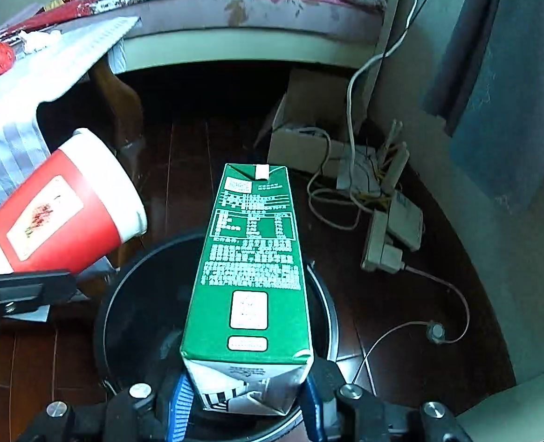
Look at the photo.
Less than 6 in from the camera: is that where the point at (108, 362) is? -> no
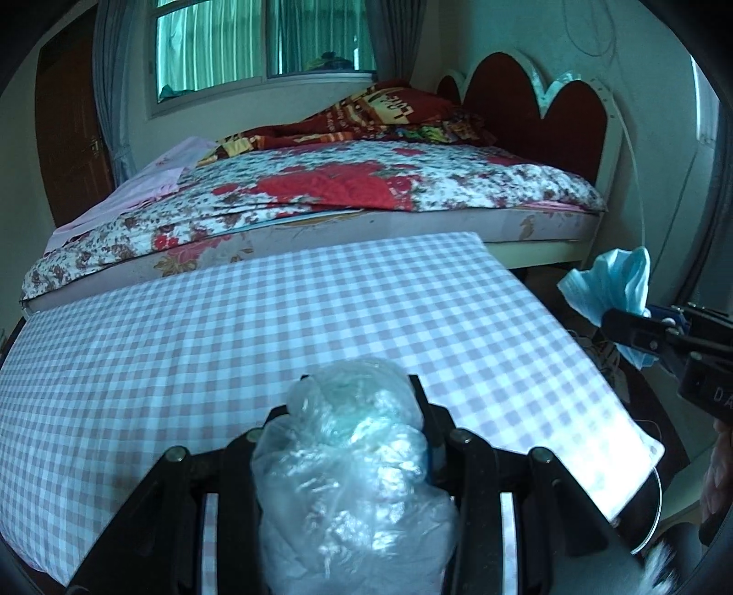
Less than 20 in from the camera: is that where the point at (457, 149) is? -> no
